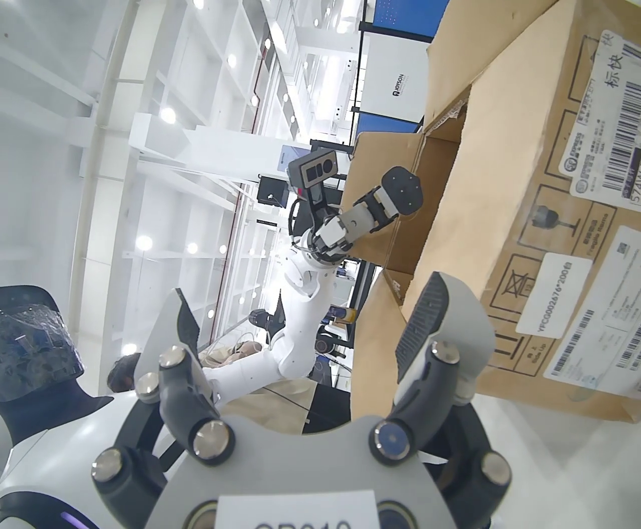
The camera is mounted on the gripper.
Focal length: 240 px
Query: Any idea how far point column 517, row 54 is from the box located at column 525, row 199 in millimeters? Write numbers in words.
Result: One hundred three millimetres
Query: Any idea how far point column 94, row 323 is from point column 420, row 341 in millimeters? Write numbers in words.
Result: Five thousand two hundred twenty-two millimetres
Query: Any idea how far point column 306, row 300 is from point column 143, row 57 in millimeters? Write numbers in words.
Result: Five thousand eleven millimetres
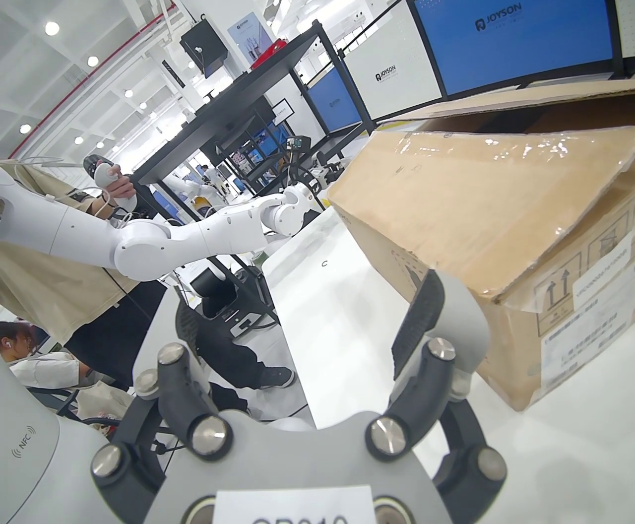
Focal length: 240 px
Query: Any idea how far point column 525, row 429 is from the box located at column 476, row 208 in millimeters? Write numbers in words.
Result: One hundred ninety-five millimetres
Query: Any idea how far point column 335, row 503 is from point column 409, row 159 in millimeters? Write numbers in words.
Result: Two hundred seventy-one millimetres
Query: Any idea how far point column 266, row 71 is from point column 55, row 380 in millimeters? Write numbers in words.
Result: One thousand two hundred ninety-nine millimetres
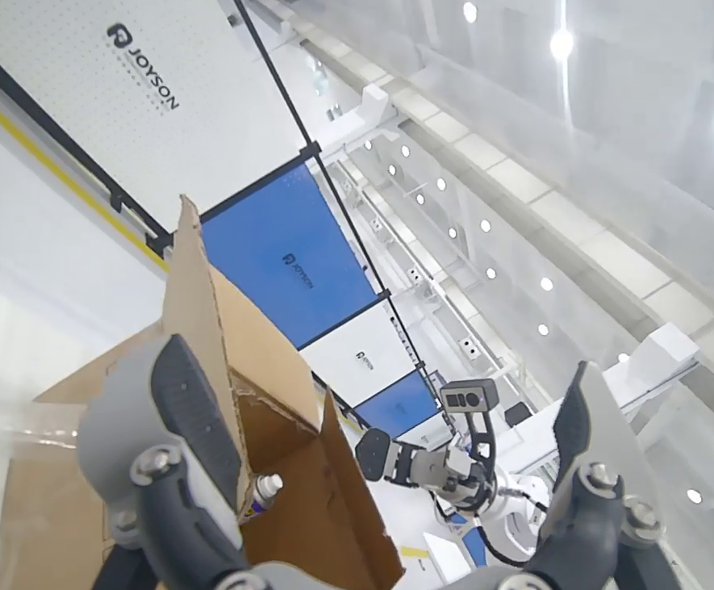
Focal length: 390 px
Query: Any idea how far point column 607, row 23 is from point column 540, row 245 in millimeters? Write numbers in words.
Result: Three thousand four hundred seven millimetres
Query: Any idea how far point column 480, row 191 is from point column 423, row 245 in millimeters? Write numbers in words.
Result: One thousand eight hundred sixty-nine millimetres
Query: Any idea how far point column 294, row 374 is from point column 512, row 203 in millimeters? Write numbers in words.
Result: Eight thousand thirty-six millimetres
